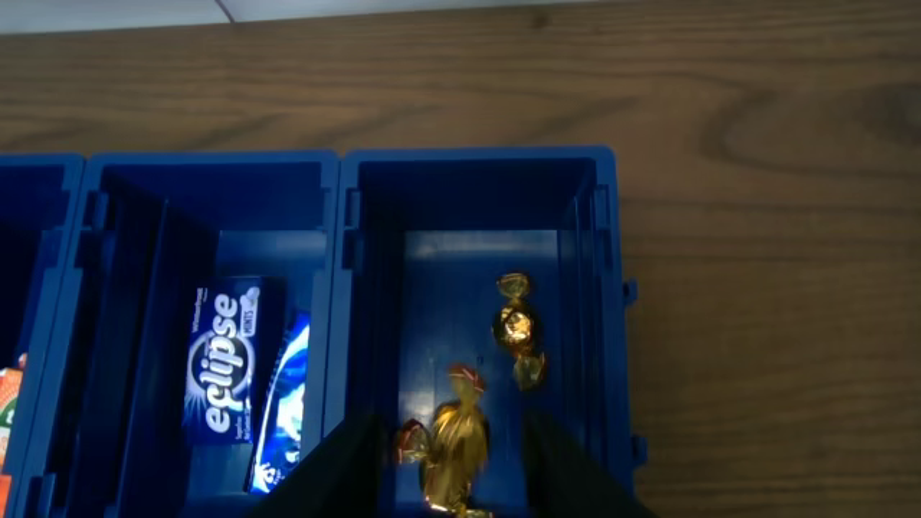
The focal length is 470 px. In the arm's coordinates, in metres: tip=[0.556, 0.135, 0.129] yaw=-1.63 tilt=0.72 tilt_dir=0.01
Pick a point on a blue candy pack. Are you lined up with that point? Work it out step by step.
Blue candy pack: at (277, 458)
Spot straight below the gripper: (474, 388)
Offset right in the picture: about -0.083 m
Offset up in the picture: about -0.031 m
Picture right, in the arm's axes = (cos(yaw), sin(yaw)) = (cos(-1.63), sin(-1.63)) = (-0.059, -0.998)
Picture up, in the arm's axes = (-sin(yaw), cos(yaw)) = (0.998, -0.059)
Move = offset right * picture right + offset up * picture up = -0.083 * (-0.059, -0.998) + (-0.031) * (0.998, -0.059) = (-0.026, 0.085) m
Target = tip + move = (0.556, 0.135) + (-0.026, 0.085) = (0.530, 0.220) m
Distance to move = sqrt((-0.026)^2 + 0.085^2) = 0.089 m
Lined up (within 0.02 m)? 0.089 >= 0.02, so no
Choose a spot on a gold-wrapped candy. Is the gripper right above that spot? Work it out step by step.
Gold-wrapped candy: at (515, 324)
Spot straight below the gripper: (474, 388)
Offset right in the picture: about 0.019 m
Offset up in the picture: about 0.030 m
Picture right, in the arm's axes = (cos(yaw), sin(yaw)) = (cos(-1.63), sin(-1.63)) = (-0.059, -0.998)
Picture up, in the arm's axes = (-sin(yaw), cos(yaw)) = (0.998, -0.059)
Move = offset right * picture right + offset up * picture up = 0.019 * (-0.059, -0.998) + 0.030 * (0.998, -0.059) = (0.029, -0.021) m
Target = tip + move = (0.556, 0.135) + (0.029, -0.021) = (0.585, 0.114) m
Distance to move = sqrt(0.029^2 + (-0.021)^2) = 0.036 m
Lined up (within 0.02 m)? 0.036 >= 0.02, so no
